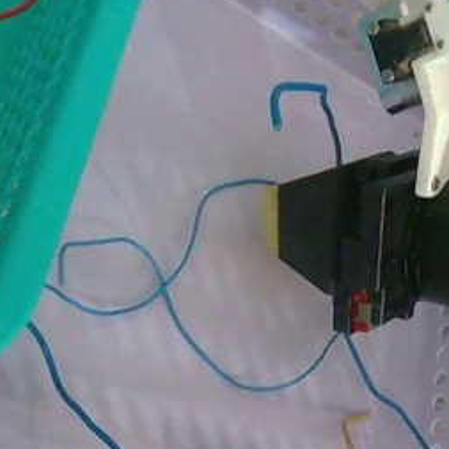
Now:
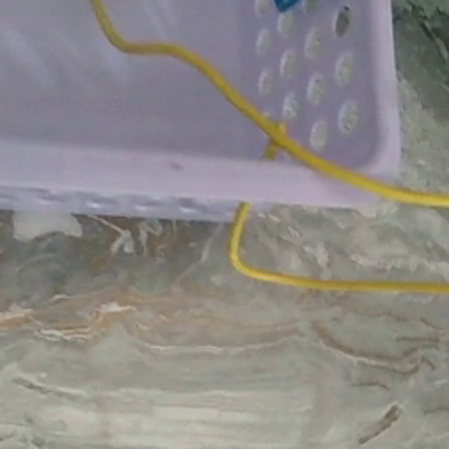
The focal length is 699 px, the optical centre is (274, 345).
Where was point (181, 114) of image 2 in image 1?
out of view
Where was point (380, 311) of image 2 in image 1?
out of view
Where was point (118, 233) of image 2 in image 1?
out of view
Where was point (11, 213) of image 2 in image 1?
out of view
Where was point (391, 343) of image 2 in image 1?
out of view
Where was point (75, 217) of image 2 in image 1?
out of view
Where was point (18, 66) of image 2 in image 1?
out of view
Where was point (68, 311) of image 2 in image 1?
out of view
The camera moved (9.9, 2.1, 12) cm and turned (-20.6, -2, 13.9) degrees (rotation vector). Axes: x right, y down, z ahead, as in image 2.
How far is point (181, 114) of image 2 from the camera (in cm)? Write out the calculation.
In image 1: out of view, so can't triangulate
Depth by eye ≈ 25.1 cm
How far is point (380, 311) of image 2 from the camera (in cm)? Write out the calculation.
In image 1: out of view, so can't triangulate
Depth by eye ≈ 28.3 cm
